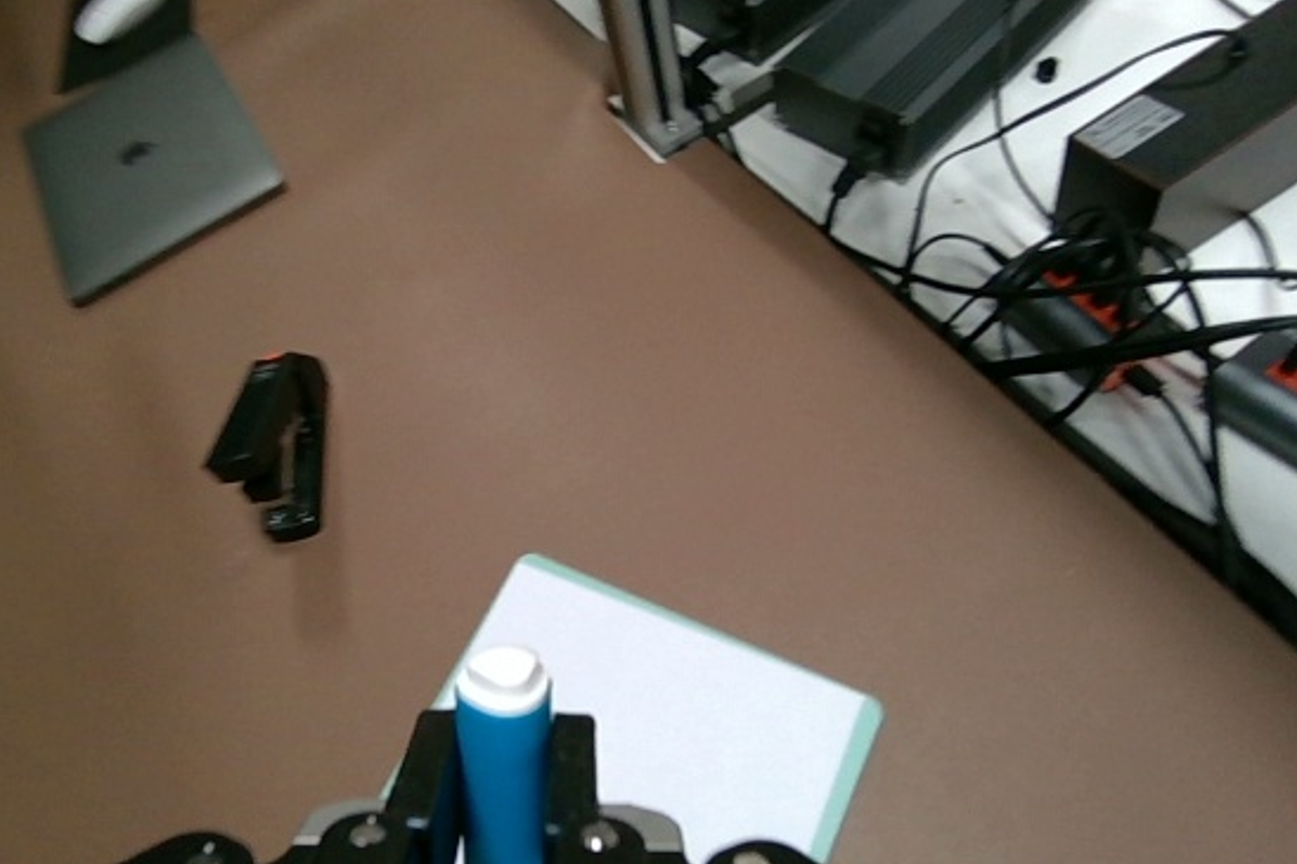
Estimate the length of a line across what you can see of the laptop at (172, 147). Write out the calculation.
True span ≈ 20.6 cm
Opposite edges: (49, 219), (241, 107)
Span in pixels = √((241 - 49)² + (219 - 107)²) = 222 px
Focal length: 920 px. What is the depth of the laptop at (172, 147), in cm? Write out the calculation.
Depth = focal length · true span / span in pixels = 920 · 20.6 / 222 = 85.4 cm
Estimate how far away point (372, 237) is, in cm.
74.5
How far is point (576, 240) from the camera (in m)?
0.691
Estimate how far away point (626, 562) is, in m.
0.541
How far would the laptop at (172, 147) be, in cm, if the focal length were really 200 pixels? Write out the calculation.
Depth = focal length · true span / span in pixels = 200 · 20.6 / 222 = 18.6 cm
